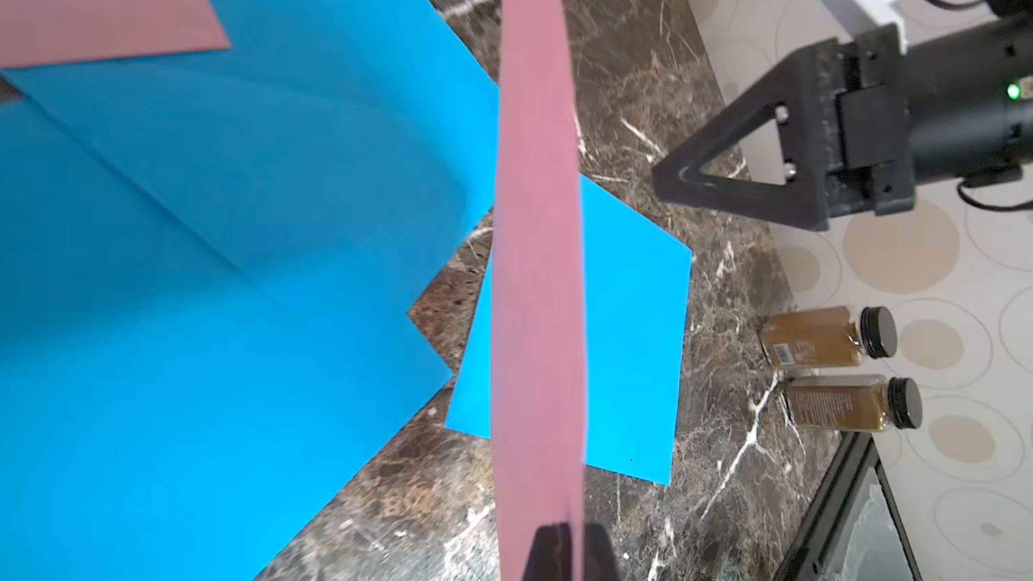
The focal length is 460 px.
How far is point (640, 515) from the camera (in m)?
0.328
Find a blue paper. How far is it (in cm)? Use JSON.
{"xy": [142, 423], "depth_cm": 17.8}
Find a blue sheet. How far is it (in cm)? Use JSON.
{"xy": [233, 129], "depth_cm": 21.4}
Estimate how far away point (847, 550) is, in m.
0.490
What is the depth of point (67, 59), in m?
0.183
